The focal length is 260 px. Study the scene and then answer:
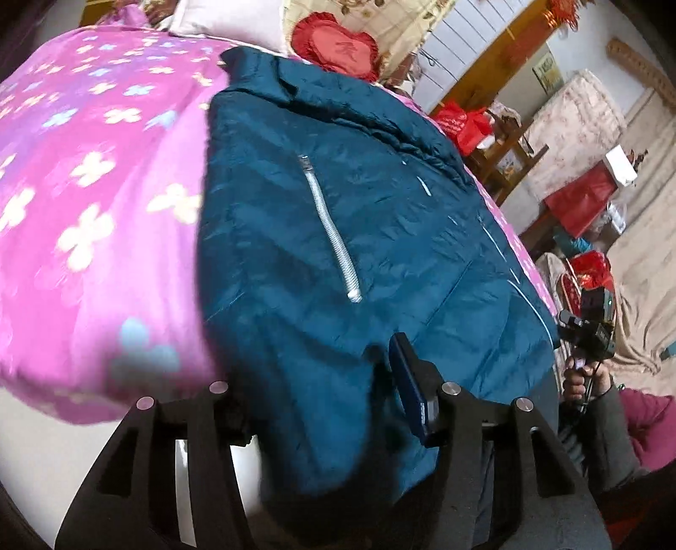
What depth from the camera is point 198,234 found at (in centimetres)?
13.3

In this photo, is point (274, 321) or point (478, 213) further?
point (478, 213)

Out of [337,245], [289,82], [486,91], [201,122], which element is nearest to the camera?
[337,245]

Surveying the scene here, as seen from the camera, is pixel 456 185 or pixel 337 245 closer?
pixel 337 245

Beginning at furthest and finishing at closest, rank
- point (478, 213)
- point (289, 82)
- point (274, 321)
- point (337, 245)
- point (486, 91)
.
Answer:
point (486, 91) → point (478, 213) → point (289, 82) → point (337, 245) → point (274, 321)

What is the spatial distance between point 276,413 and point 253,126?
0.716 ft

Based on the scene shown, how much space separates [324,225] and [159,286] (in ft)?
0.362

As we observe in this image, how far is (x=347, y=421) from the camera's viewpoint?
106mm

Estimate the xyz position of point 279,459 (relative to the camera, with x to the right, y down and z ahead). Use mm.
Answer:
(-23, 76, 88)

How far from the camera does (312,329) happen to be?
0.413ft

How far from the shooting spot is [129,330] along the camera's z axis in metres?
0.089

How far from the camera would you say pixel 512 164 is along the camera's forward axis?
1.215 metres

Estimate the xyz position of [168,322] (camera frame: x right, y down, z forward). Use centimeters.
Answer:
(-7.7, 2.1, 10.2)

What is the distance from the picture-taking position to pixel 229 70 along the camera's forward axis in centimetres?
29.2

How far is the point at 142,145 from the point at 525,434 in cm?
27.3

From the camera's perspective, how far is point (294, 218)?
163mm

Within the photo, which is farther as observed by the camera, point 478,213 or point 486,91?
point 486,91

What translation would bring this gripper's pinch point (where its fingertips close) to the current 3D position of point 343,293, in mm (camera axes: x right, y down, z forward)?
(6, -26, 17)

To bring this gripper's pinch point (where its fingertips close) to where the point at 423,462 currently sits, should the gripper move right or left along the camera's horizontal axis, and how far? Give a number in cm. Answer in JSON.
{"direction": "right", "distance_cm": 4.7}

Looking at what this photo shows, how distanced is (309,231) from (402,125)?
0.292 metres

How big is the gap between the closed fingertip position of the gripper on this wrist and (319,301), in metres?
0.024

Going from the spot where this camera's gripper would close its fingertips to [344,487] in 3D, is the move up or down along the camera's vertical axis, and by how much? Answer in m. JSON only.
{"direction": "down", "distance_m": 0.057}

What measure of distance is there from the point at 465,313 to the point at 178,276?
176 millimetres

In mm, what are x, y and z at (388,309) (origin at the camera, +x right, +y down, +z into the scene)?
(32, 19, 152)

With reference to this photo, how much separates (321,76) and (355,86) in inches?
2.21

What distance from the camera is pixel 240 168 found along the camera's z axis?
15.8cm

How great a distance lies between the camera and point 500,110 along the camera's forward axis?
1.071 m
